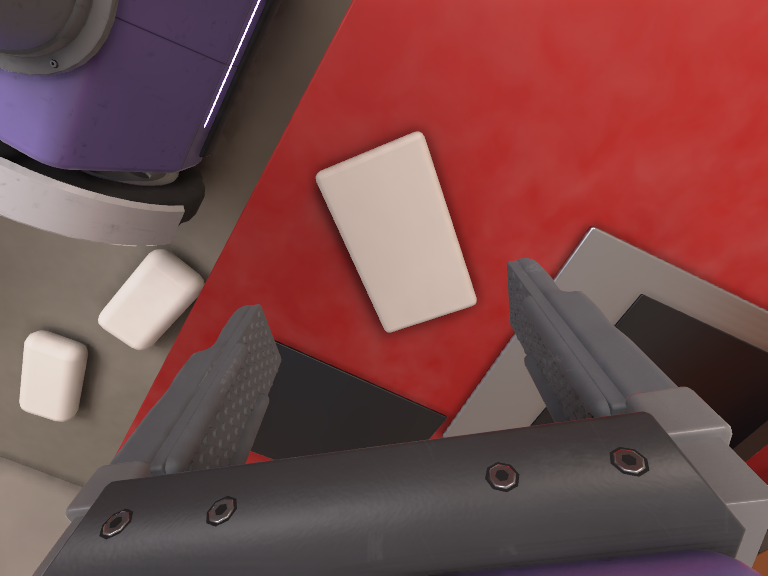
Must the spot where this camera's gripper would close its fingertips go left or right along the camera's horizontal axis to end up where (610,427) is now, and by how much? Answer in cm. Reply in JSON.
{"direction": "right", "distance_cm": 3.4}

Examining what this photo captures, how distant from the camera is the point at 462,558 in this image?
0.048 meters

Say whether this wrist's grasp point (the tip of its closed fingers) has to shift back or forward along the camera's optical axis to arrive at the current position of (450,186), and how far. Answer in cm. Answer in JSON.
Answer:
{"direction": "forward", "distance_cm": 12.6}

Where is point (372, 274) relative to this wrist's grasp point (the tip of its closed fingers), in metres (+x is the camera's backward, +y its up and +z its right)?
(-0.143, 0.021, -0.010)

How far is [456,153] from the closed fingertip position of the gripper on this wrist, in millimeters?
164

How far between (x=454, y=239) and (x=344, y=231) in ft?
0.265

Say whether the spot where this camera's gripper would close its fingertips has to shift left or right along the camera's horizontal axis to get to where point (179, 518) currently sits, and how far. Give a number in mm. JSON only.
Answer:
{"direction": "left", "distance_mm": 33}

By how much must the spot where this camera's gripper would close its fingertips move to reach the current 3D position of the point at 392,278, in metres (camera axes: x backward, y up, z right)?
(-0.144, 0.018, 0.005)

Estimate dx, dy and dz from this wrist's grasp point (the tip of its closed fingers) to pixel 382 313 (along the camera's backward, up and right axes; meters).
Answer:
(-0.158, -0.010, -0.002)

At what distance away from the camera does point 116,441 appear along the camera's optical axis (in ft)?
3.612

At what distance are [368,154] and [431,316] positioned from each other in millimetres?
134

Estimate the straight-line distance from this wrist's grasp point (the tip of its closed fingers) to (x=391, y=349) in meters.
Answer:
0.196

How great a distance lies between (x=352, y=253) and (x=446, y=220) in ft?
0.240

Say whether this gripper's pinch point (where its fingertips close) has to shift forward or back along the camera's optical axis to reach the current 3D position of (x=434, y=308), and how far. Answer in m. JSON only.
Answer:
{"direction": "forward", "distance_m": 0.156}

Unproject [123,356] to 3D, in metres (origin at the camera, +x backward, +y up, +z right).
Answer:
(-0.967, -0.172, -0.654)

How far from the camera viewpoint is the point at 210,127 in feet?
1.896

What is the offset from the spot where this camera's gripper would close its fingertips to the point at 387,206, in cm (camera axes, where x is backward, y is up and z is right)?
(-11.9, 6.8, 0.1)

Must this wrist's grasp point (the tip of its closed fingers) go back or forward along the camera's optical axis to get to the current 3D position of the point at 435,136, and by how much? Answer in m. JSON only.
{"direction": "forward", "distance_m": 0.112}

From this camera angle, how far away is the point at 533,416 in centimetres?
37.0

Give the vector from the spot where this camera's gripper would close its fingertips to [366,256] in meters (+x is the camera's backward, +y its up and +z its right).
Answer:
(-0.136, 0.034, -0.014)
